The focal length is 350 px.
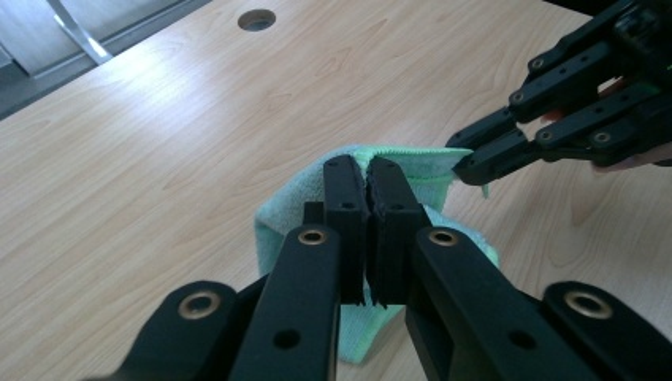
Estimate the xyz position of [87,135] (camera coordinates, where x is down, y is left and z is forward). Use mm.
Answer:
(-55, 250, 344)

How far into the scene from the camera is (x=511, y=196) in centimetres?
28.6

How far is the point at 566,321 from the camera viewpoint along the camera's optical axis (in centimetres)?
5.6

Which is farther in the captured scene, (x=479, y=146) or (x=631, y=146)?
(x=479, y=146)

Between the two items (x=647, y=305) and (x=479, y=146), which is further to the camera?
(x=647, y=305)

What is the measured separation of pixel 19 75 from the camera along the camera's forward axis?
1316 mm

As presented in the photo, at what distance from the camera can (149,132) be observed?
0.343 metres

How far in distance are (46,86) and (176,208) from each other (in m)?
1.479

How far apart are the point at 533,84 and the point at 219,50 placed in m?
0.350

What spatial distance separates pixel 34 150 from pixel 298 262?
0.401 metres

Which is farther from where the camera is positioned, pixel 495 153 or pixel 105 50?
pixel 105 50

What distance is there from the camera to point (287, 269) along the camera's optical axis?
67 mm

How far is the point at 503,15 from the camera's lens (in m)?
0.422

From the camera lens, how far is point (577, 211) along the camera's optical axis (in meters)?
0.276

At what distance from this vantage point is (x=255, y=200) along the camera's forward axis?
0.295m

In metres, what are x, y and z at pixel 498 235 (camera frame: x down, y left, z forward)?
(0.035, -0.127, 0.268)

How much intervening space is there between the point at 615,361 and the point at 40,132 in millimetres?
464

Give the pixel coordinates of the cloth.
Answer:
(412, 180)
